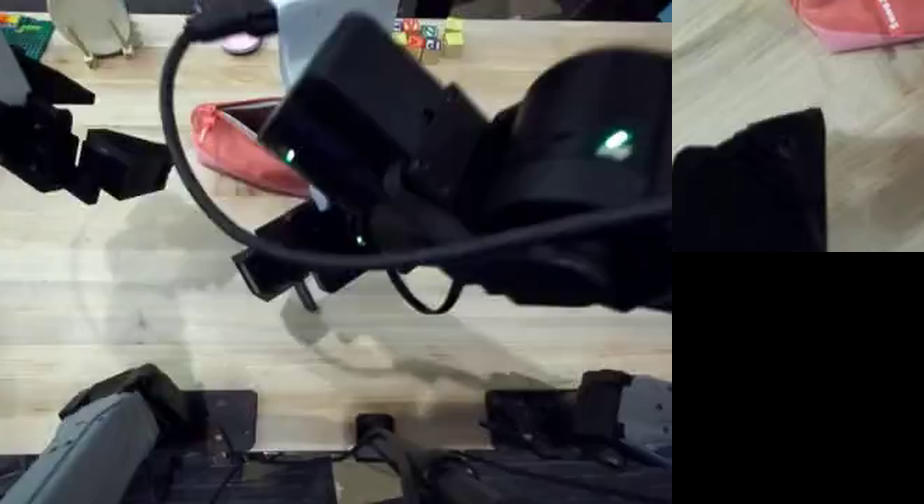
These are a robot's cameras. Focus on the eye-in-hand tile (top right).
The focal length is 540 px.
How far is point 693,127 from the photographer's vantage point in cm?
43.9

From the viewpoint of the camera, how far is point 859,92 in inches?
16.54

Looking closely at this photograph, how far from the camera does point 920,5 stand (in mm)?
363

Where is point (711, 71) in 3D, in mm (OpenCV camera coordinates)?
(-71, -45, 441)

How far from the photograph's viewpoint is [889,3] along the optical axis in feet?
1.209

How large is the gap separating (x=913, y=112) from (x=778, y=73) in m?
0.111

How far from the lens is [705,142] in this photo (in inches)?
17.25

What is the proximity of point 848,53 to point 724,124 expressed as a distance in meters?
0.115

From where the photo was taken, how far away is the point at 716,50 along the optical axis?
443mm

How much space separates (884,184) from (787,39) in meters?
0.140

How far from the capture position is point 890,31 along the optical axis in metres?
0.389

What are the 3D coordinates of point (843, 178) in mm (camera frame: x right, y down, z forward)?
(35, 40, 416)

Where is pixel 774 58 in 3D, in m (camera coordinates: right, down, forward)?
(-0.019, -0.055, 0.434)

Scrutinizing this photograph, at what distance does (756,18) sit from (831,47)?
70mm

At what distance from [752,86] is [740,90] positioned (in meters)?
0.010

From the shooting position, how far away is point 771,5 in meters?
0.439

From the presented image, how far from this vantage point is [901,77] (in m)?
0.416
